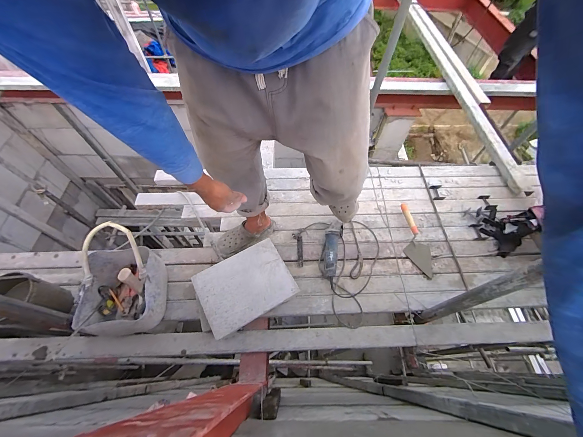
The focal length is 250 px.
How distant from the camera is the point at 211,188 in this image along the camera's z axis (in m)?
0.59

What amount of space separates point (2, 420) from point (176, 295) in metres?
0.61

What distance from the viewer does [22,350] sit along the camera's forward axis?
0.97 metres

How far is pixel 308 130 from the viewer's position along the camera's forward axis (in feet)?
1.78

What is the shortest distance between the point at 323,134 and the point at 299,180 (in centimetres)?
89.7

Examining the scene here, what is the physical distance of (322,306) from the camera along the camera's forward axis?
1073 mm

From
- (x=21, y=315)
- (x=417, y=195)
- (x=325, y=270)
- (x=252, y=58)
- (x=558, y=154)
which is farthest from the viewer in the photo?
(x=417, y=195)

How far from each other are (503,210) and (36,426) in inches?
85.96

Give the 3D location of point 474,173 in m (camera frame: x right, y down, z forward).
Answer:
(1.093, -0.266, 1.496)

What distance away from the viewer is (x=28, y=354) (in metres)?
0.96

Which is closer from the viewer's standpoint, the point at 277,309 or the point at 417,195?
the point at 277,309

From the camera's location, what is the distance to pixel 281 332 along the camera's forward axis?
1.02m

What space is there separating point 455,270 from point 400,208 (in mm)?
390

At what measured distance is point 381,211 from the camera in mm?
1330

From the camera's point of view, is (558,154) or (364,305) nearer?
(558,154)

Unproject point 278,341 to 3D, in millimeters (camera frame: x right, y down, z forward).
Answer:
(-52, 493, 1000)

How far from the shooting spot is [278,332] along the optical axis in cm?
102.2

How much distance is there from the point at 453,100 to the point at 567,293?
2180 millimetres

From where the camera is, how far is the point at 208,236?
48.05 inches

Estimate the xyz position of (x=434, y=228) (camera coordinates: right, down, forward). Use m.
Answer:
(0.730, 0.052, 1.277)

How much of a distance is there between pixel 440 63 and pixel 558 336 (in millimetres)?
2609

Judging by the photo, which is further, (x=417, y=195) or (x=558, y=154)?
(x=417, y=195)

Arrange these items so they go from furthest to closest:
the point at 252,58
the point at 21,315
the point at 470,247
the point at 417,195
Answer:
the point at 417,195 → the point at 470,247 → the point at 21,315 → the point at 252,58
